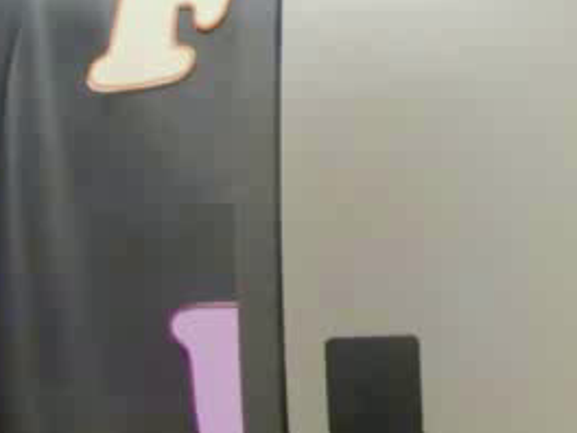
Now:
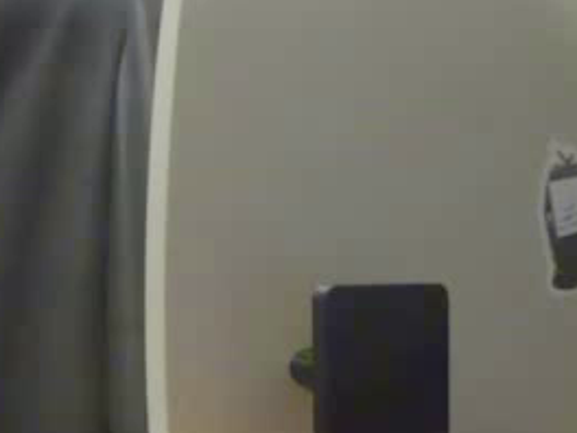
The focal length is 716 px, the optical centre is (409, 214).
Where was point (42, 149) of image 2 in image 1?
out of view
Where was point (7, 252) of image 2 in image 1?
out of view
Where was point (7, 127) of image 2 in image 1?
out of view
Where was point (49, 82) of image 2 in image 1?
out of view
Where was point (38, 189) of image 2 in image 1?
out of view
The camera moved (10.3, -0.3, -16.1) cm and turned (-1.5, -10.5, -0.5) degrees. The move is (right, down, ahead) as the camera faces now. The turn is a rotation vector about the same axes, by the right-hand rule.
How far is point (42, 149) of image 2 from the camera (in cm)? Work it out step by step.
In image 1: out of view, so can't triangulate
Depth ≈ 101.0 cm
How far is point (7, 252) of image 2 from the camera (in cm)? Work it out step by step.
In image 1: out of view, so can't triangulate
Depth ≈ 92.0 cm
